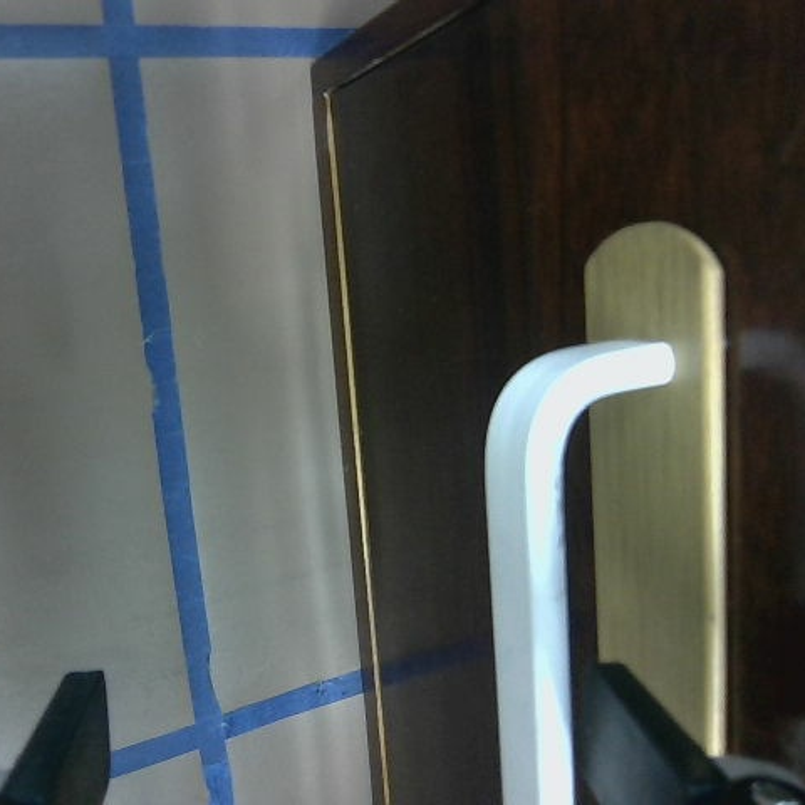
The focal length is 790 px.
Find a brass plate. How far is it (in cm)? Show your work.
Location: (653, 277)
Endpoints: (593, 491), (724, 487)
Size in pixels = √((724 − 593)² + (491 − 487)²) = 131 px
Real size ≈ 2.8 cm
Distance from the camera = focal length × real size / size in pixels = 790 × 2.8 / 131 = 16.9 cm
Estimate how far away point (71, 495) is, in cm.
27.5
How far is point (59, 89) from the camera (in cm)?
25.1
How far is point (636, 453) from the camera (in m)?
0.167
